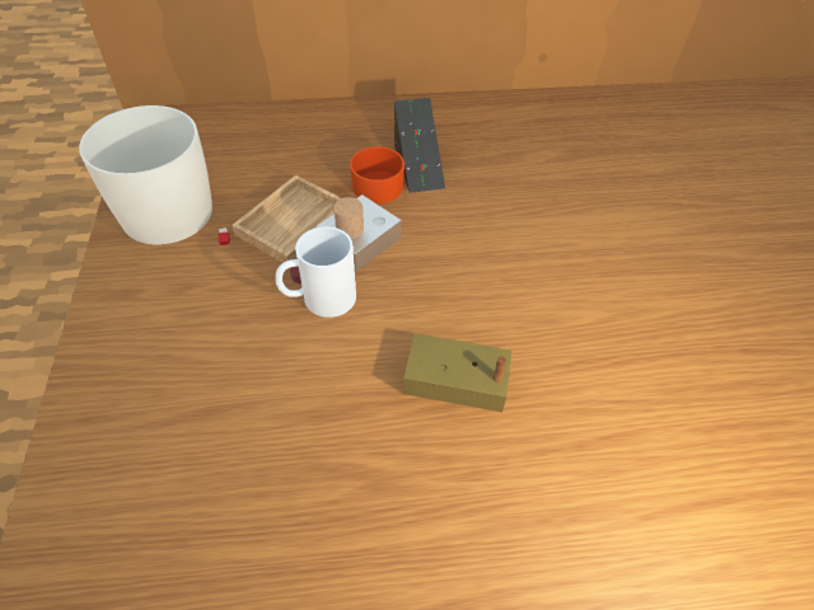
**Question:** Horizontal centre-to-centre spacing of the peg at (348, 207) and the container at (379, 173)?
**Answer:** Approx. 16 cm

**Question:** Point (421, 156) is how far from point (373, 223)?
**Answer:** Approx. 20 cm

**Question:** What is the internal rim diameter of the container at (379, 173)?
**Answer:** Approx. 9 cm

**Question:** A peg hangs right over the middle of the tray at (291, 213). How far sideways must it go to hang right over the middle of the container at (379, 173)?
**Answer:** Approx. 17 cm

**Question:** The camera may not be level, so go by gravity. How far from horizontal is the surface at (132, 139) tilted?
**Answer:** Approx. 87°

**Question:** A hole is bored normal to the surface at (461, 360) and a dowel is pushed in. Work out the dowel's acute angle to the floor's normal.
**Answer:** Approx. 0°

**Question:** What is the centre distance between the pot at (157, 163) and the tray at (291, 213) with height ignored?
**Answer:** Approx. 22 cm

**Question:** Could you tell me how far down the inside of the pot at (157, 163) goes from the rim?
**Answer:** Approx. 15 cm

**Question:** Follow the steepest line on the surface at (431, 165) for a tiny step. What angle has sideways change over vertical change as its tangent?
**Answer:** Approx. 56°

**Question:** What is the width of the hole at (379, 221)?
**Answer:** Approx. 2 cm

